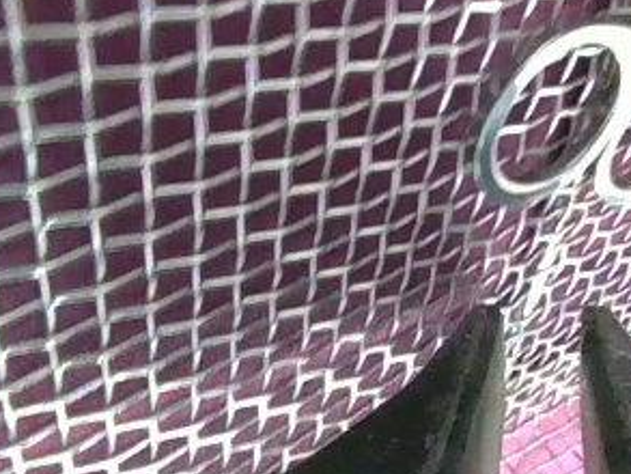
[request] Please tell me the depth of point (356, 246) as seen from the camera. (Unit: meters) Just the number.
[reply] 0.124
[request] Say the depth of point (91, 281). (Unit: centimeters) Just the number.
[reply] 10.5
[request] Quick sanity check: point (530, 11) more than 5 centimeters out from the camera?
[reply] yes
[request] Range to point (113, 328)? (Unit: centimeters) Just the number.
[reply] 11.2
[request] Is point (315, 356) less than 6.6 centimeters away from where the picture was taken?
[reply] no
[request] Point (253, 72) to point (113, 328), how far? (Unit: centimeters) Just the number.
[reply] 3.5
